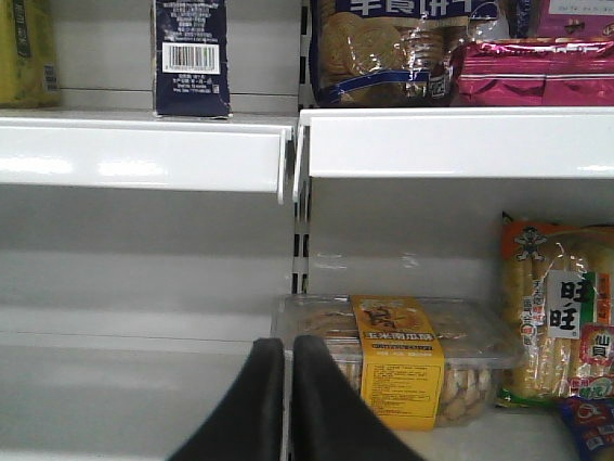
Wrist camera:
What's the left-right, up-down, front-back correction to get the jaws on the cookies?
left by 5.0 centimetres, then up by 5.9 centimetres, then forward by 21.2 centimetres
Given the gripper's current pointing direction, how far ahead of the fingertips is the yellow label?
about 30.8 centimetres
The yellow label, relative to the gripper: left side or right side?
right
